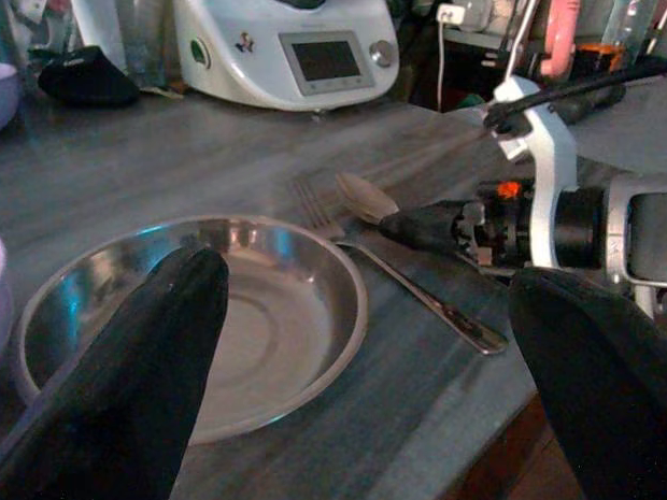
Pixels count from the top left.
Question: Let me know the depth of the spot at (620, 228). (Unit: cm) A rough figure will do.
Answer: about 21 cm

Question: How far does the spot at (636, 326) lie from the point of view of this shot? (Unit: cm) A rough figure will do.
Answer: about 7 cm

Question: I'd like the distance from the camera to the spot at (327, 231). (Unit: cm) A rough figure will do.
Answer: about 32 cm

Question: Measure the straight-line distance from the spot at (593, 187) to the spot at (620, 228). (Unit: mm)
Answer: about 32 mm

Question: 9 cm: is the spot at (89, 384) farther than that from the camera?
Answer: no

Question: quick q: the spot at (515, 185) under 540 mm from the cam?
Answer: yes

